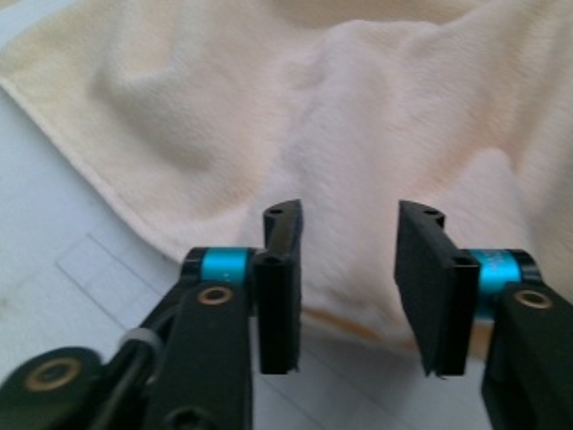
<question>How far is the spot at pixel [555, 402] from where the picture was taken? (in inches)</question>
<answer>It's 1.9 inches away.</answer>
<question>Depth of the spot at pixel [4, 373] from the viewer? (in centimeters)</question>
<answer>It's 16.8 centimeters away.</answer>
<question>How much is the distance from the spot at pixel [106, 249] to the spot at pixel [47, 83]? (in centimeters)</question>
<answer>It's about 14.5 centimeters.</answer>
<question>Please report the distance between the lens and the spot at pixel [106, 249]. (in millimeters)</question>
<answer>About 199 millimeters.</answer>
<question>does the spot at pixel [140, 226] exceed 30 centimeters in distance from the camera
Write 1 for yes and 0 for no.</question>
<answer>0</answer>
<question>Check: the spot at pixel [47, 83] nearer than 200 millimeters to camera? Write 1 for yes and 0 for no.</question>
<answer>0</answer>
